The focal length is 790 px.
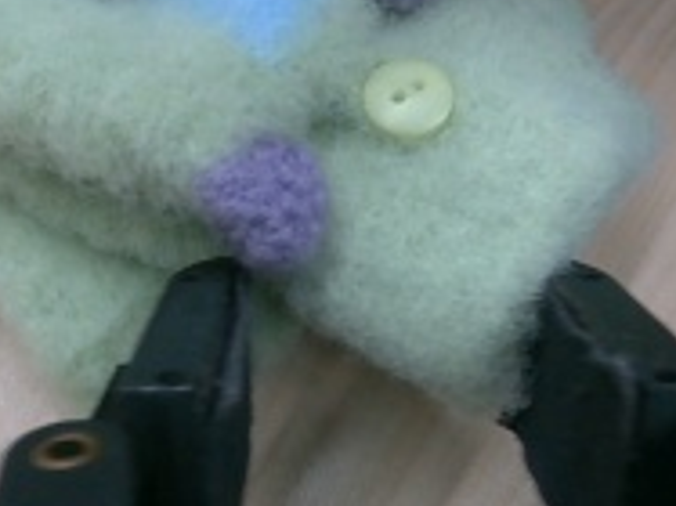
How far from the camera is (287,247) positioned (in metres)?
0.083

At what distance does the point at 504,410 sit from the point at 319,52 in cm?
5.1

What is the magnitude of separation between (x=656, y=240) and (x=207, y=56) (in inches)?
3.34

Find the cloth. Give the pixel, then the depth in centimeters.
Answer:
(406,171), 10.4 centimeters

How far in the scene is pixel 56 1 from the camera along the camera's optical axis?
0.344 feet

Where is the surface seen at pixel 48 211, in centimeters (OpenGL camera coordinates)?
(-3.8, 0.5, -10.3)

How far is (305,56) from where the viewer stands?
103 millimetres

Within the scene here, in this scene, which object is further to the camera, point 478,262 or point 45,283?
point 45,283

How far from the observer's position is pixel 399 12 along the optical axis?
10.9 centimetres

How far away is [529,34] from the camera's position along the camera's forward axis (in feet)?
0.325

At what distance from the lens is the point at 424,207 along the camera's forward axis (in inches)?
3.79

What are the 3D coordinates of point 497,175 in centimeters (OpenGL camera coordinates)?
(1.8, 0.9, -9.0)

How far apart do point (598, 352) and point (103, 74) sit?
0.221ft

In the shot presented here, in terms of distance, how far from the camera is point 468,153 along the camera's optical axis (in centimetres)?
9.8

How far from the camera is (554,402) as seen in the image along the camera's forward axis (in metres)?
0.084

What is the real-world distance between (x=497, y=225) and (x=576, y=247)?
0.011 meters

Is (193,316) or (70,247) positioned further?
(70,247)
